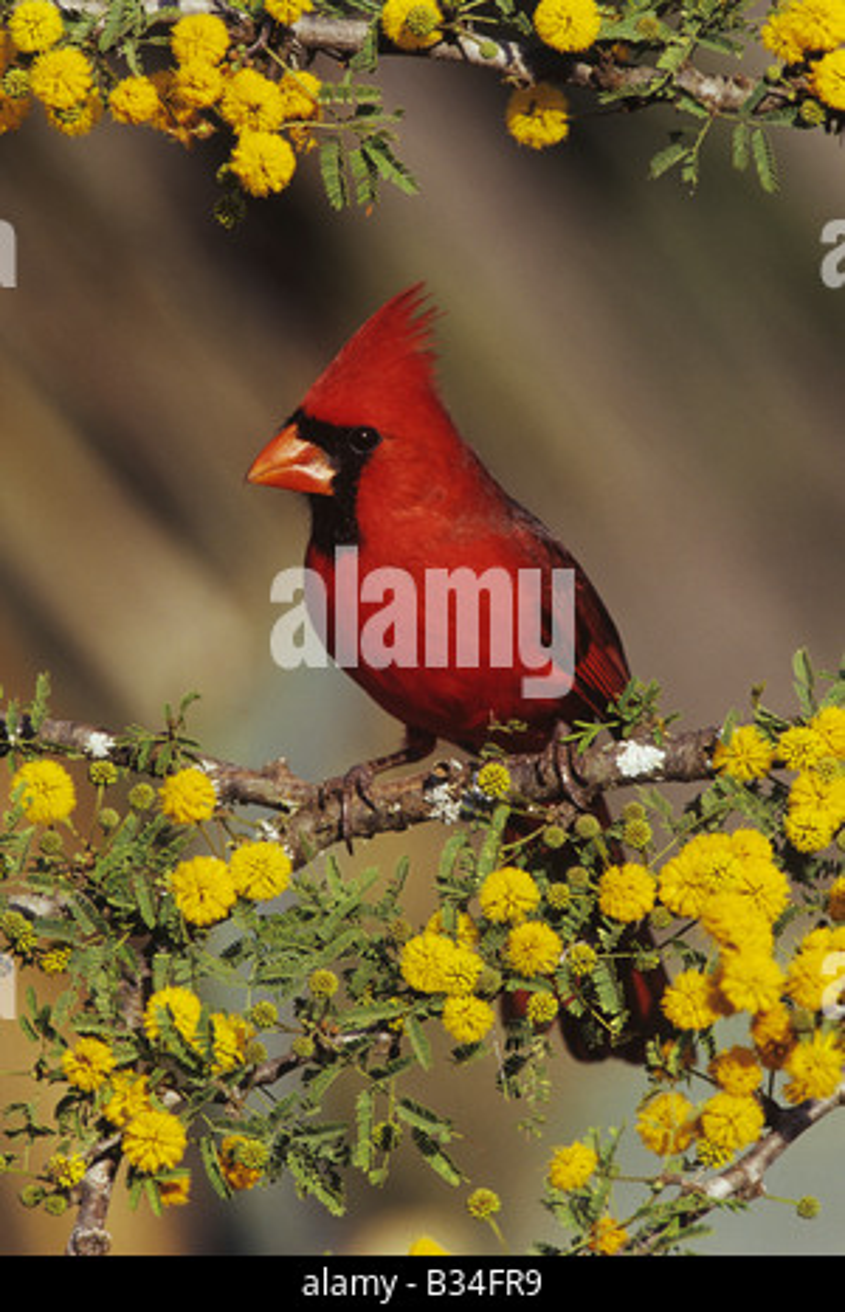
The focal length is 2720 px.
Which is nearer to us in this shot, the spot at pixel (364, 984) or the spot at pixel (333, 508)?
=> That would be the spot at pixel (364, 984).
So how far away from us is the northern cardinal at pixel (435, 527) in this picture?
=> About 74.2 cm.
Camera distance of the spot at pixel (77, 46)?
=> I'd estimate 64.7 cm.
Tell me how far into the scene the spot at pixel (390, 496) sits, measured from the camera.
=> 74.1 cm from the camera.
how far the spot at pixel (333, 508) from the northern cardinal at pixel (435, 527)
=> It's about 3.0 cm.
